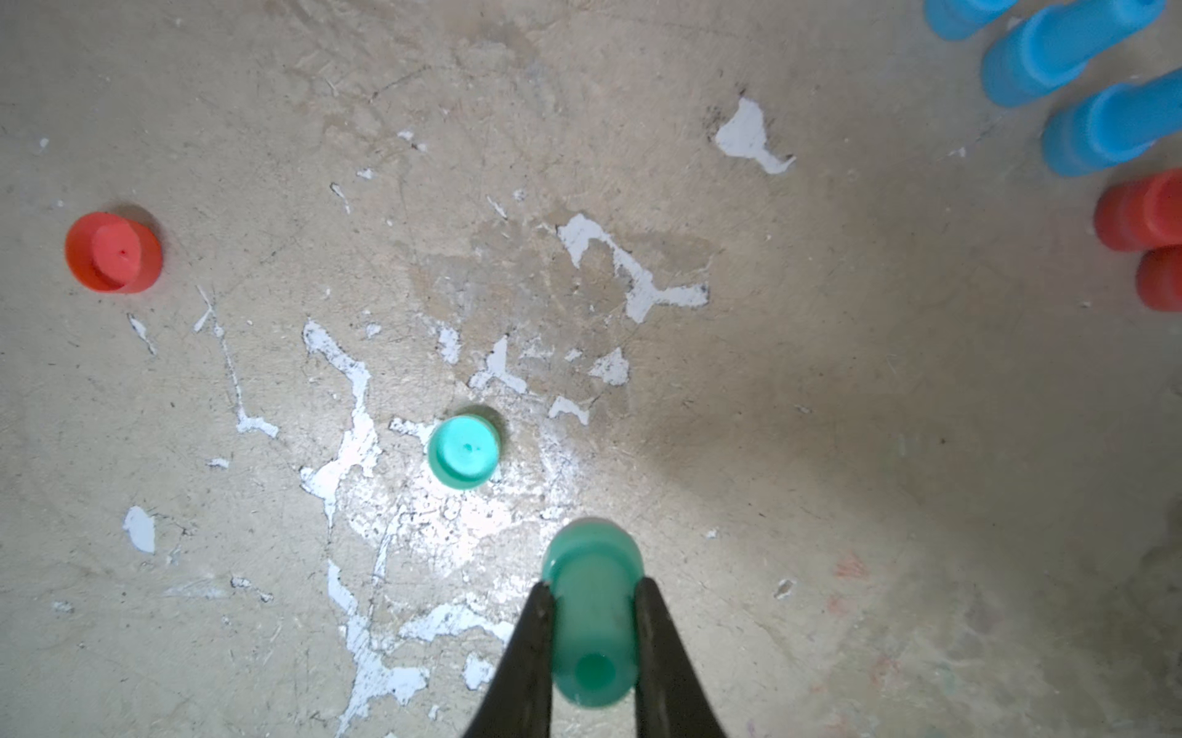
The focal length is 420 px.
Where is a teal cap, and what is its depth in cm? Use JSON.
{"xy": [465, 444], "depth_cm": 16.1}
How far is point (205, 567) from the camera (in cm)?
16.3
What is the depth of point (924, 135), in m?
0.161
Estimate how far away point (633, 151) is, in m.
0.158
